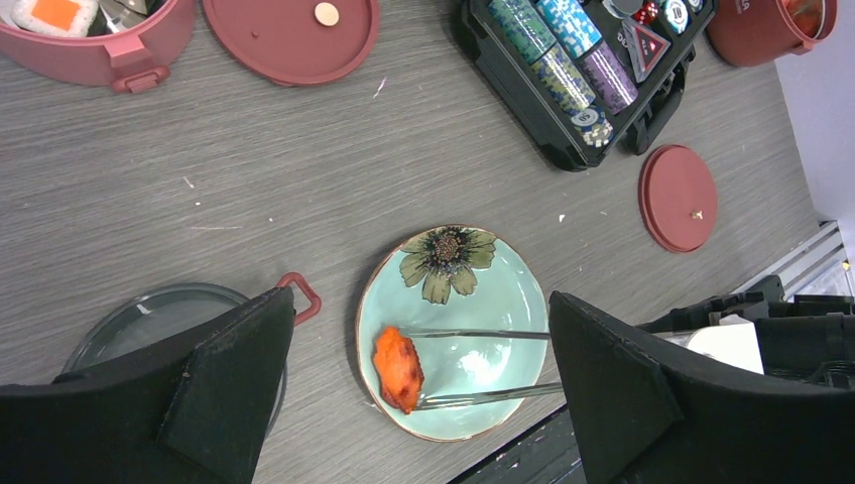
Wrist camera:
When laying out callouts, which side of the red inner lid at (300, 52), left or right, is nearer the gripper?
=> right
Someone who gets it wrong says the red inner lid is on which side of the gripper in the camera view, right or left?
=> right
